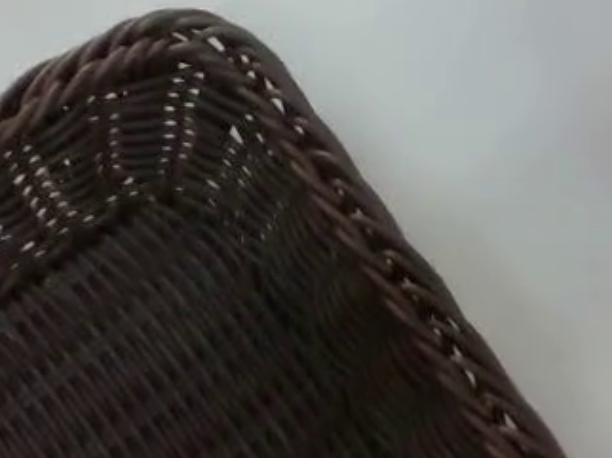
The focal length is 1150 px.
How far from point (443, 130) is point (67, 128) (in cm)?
12.9

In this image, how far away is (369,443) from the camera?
0.355 meters

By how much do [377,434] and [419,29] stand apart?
5.50 inches

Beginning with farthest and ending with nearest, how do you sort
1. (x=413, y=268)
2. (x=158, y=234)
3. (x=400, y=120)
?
(x=400, y=120)
(x=158, y=234)
(x=413, y=268)

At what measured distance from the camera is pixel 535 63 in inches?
15.83

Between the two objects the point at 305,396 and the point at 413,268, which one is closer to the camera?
the point at 413,268

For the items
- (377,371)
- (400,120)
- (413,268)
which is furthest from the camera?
(400,120)

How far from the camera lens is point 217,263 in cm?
36.5

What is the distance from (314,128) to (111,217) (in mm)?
79

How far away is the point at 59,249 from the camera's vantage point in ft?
1.181

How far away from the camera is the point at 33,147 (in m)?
0.330

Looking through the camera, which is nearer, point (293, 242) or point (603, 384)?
point (293, 242)

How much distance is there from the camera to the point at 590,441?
37.1cm

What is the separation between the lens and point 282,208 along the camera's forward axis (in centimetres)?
34.4

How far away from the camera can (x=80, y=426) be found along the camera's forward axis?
1.150 ft

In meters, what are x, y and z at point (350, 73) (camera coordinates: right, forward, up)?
(0.015, 0.396, 0.052)

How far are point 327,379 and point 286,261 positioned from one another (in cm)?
4.0

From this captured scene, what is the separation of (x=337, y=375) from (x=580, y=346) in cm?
8.0

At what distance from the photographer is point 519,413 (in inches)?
12.20

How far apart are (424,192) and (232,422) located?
10.0 cm

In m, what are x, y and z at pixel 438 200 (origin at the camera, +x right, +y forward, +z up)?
(0.043, 0.387, 0.009)

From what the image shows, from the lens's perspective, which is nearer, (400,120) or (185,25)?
(185,25)

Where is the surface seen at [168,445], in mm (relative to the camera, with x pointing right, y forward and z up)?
(-42, 351, -67)
